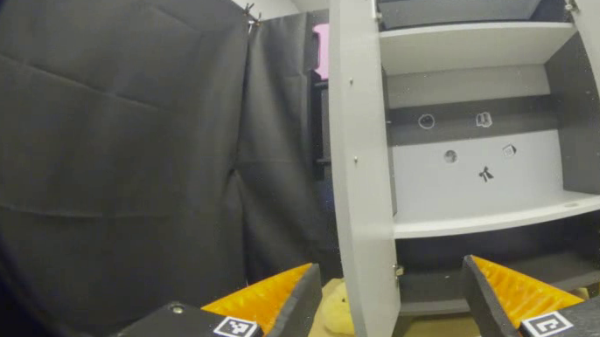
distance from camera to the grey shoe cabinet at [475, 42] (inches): 19
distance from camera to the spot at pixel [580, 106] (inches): 15
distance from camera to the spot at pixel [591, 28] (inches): 10
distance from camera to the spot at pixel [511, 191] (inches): 23
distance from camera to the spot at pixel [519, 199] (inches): 22
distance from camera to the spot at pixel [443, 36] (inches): 19
